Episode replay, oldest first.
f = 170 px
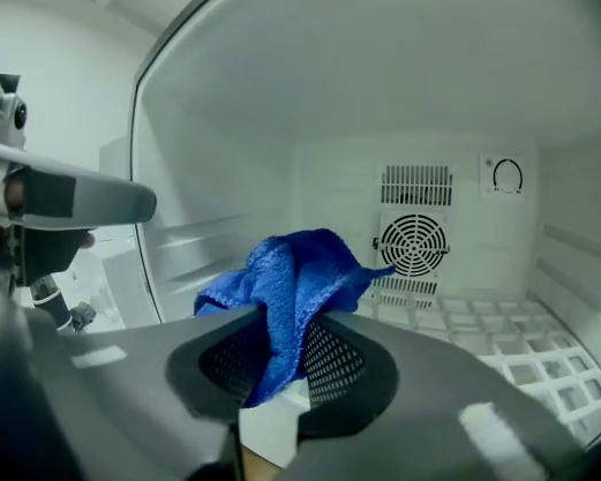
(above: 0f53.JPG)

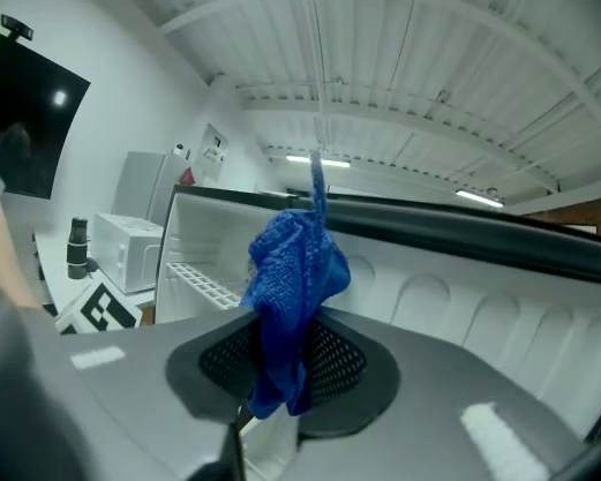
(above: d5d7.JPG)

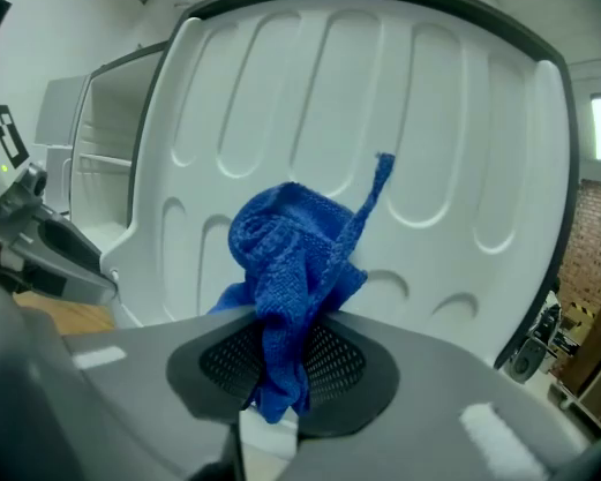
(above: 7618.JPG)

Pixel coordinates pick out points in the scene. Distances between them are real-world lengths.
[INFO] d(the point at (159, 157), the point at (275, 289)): 159 millimetres
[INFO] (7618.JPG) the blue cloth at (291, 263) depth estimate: 89 millimetres
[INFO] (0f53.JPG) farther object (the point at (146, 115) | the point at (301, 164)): the point at (301, 164)
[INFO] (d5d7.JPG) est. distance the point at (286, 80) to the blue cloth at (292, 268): 2492 millimetres
